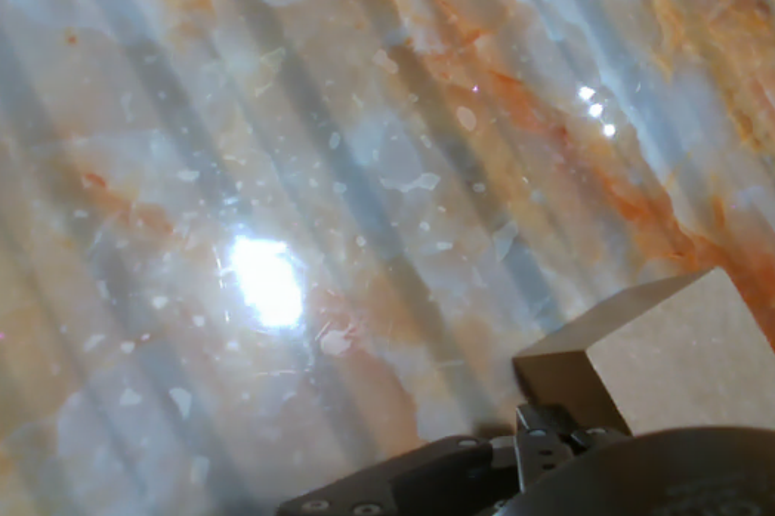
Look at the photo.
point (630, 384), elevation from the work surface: 61 millimeters
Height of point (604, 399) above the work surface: 56 millimeters
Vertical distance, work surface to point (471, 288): 0 millimeters
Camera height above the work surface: 246 millimeters
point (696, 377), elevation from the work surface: 62 millimeters
